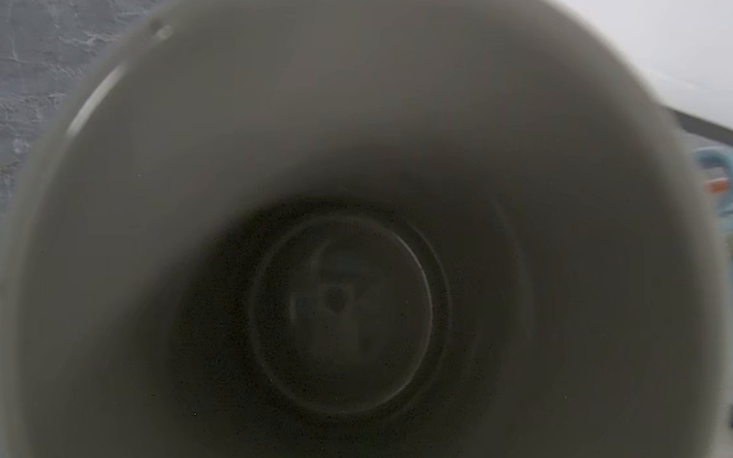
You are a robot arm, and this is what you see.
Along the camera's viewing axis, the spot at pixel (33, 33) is 22 cm out.
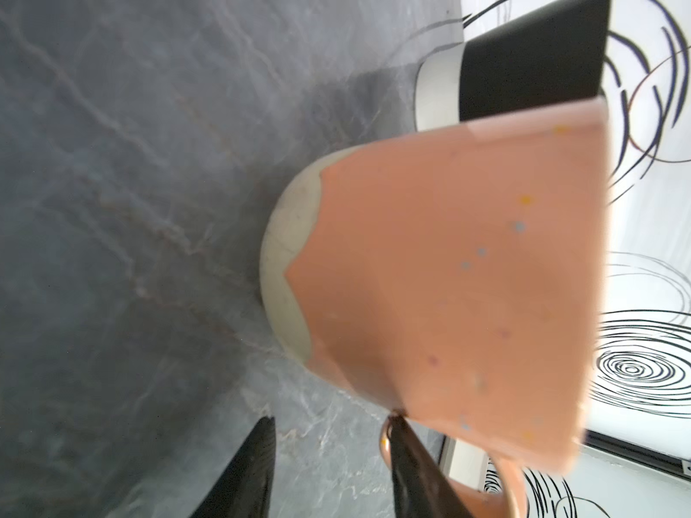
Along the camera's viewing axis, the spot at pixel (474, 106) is 19 cm out.
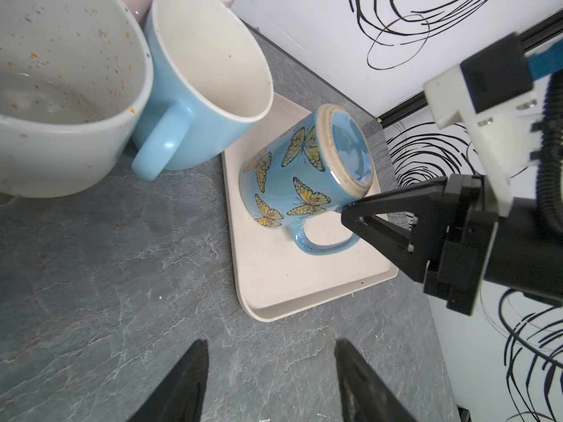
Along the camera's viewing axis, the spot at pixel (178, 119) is 12 cm out.
